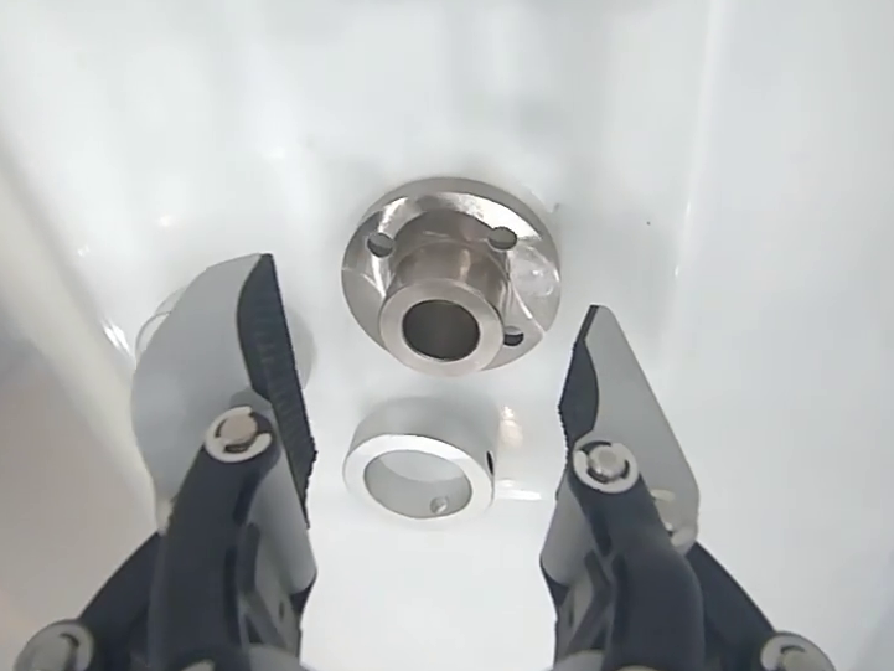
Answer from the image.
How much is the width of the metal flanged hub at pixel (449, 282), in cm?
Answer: It's about 5.5 cm across.
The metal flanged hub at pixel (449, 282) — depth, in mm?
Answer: About 133 mm.
